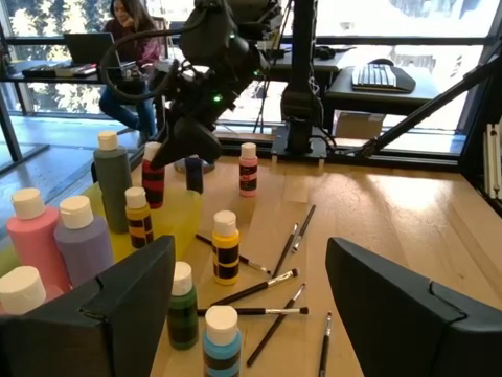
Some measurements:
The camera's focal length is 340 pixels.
Determine whether the small red paint bottle near (x=152, y=180) is within 0.17 metres of the end-effector fingertips. Return a boolean. False
